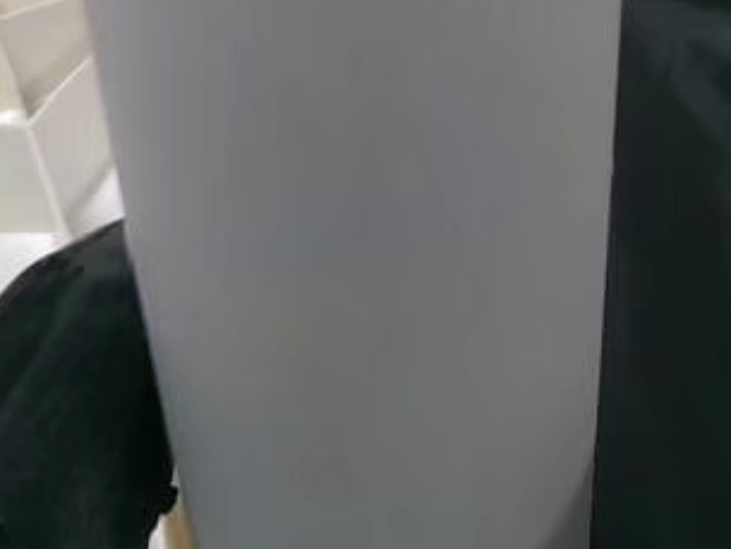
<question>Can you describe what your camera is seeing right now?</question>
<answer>A smooth, plain grey surface fills most of the view, narrowing slightly towards the bottom. There are dark, nearly black areas on both sides of it. At the upper left, some white, angular shapes are visible in the background.</answer>
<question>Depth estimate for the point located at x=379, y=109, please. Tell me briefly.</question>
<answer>5.6 centimeters from the camera.</answer>
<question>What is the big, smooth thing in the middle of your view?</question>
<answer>A plain grey panel-like surface; I can't tell exactly what it is.</answer>
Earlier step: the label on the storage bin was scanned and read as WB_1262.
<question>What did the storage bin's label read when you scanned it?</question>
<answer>WB_1262</answer>
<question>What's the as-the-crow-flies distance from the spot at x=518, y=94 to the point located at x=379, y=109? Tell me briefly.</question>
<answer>Estimated: 0.9 centimeters.</answer>
